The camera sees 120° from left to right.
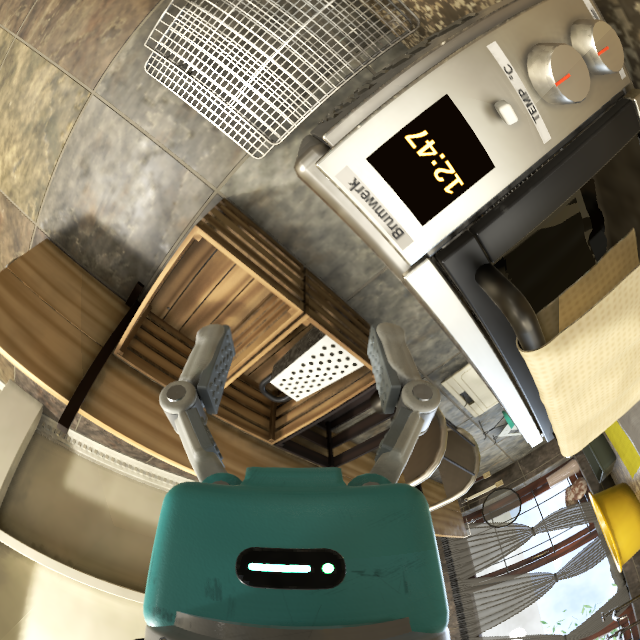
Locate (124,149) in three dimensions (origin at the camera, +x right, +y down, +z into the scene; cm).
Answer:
(-41.3, -36.0, 48.0)

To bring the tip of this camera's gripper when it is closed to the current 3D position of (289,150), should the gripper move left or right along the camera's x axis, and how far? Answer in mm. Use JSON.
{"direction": "left", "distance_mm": 51}

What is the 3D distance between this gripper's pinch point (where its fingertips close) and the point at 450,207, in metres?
0.12

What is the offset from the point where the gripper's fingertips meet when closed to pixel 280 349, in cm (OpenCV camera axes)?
(-9.7, 6.8, 68.2)

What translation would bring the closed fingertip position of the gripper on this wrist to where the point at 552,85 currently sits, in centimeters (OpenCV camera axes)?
(13.4, -13.8, -2.4)

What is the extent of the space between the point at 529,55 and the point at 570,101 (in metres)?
0.04

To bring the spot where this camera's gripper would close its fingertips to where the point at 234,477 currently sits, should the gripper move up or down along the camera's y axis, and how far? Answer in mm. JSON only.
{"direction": "down", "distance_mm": 28}

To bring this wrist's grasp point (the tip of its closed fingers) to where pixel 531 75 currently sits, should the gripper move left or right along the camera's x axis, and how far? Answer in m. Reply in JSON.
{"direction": "right", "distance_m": 0.128}

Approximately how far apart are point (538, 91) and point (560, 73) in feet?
0.07

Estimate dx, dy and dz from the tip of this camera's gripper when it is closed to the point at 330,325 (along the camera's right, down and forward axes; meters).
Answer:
(0.028, 0.000, 0.455)

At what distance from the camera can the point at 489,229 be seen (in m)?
0.16

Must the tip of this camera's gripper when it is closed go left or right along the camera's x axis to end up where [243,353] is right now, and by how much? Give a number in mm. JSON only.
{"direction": "left", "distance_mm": 146}

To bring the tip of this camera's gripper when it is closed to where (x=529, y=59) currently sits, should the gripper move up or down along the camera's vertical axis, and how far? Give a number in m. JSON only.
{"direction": "up", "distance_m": 0.159}

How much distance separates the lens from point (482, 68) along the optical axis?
108 millimetres

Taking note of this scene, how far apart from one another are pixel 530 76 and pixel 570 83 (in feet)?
0.08

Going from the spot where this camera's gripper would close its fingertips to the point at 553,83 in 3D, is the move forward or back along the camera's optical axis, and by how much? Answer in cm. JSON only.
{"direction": "back", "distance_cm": 2.6}

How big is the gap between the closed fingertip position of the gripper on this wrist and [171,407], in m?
0.06

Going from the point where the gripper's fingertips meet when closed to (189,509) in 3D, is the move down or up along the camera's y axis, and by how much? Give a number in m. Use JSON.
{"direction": "down", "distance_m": 0.026}

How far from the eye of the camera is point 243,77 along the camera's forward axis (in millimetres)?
430

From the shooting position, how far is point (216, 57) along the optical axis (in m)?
0.40
